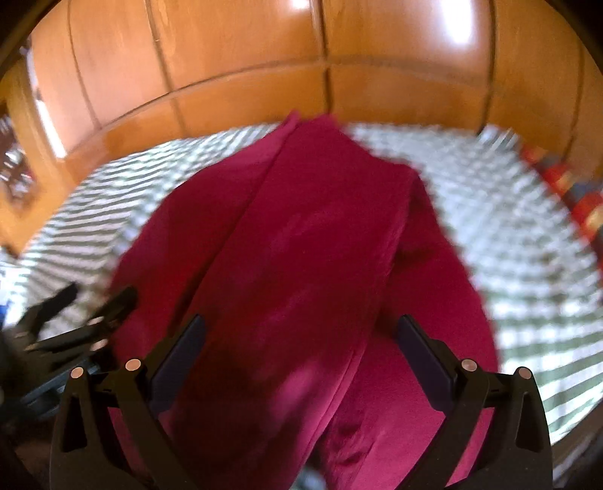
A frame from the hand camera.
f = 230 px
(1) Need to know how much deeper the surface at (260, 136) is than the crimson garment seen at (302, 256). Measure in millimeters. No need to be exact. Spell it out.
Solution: two hundred thirty-nine millimetres
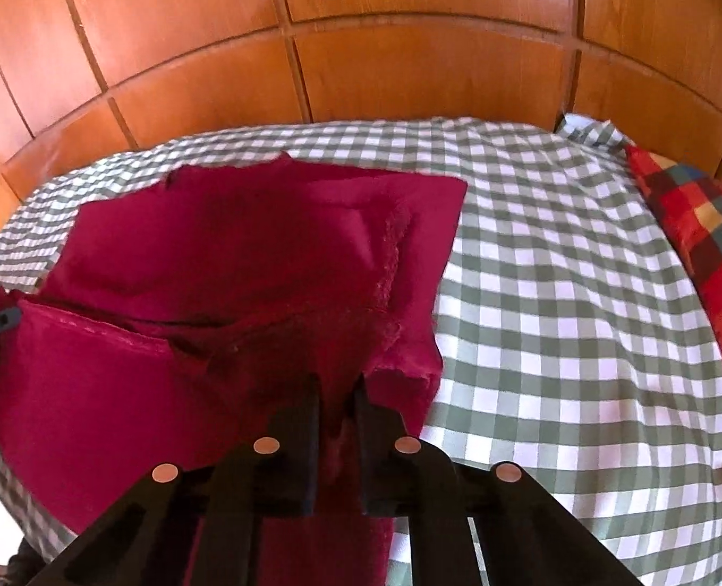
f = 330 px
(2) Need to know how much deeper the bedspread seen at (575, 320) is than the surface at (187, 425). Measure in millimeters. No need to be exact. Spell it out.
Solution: thirty-three millimetres
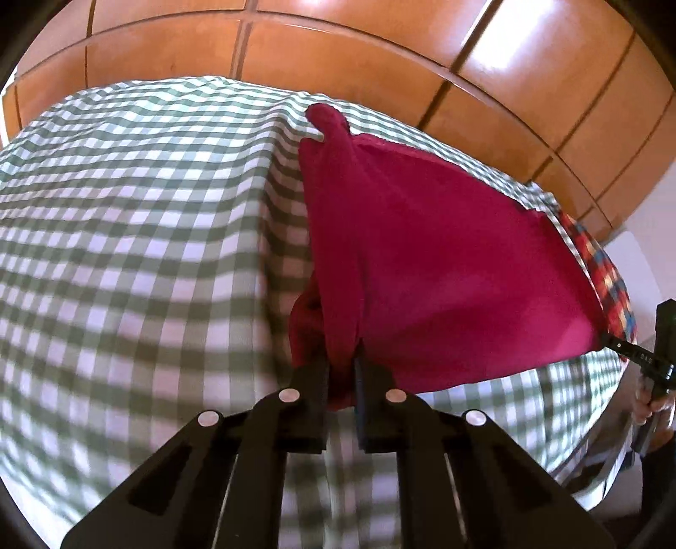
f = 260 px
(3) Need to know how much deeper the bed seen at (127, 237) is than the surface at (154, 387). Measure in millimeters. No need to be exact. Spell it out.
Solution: thirty-nine millimetres
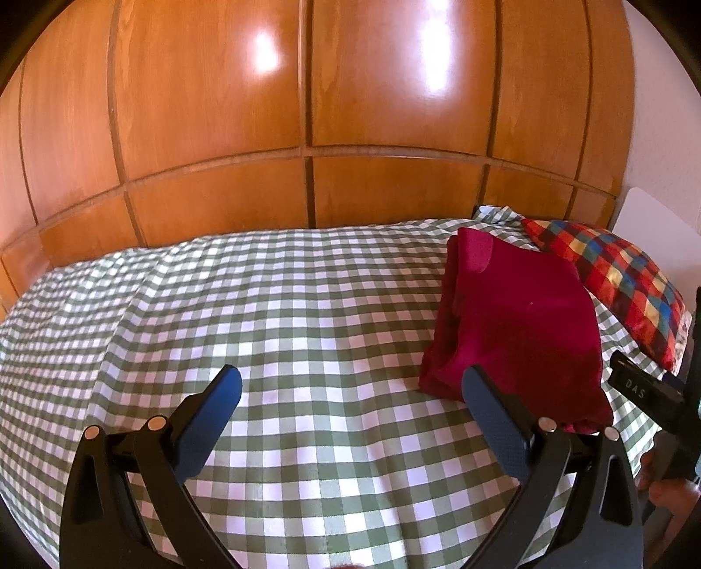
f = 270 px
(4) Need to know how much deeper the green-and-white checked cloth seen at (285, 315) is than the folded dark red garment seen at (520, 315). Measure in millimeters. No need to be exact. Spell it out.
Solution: eighty-two millimetres
